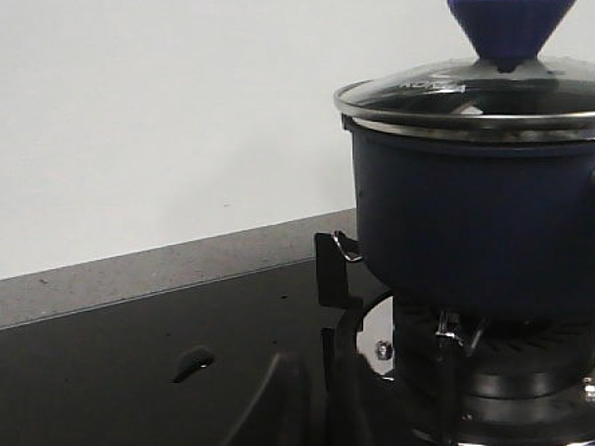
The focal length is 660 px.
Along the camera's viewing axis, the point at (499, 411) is 309 millimeters out.
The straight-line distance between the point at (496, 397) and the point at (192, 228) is 337 millimeters.
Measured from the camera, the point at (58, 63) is 502 millimeters away.
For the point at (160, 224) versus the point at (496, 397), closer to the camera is the point at (496, 397).
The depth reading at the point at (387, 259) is 308 millimeters.
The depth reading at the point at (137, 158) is 545 millimeters.
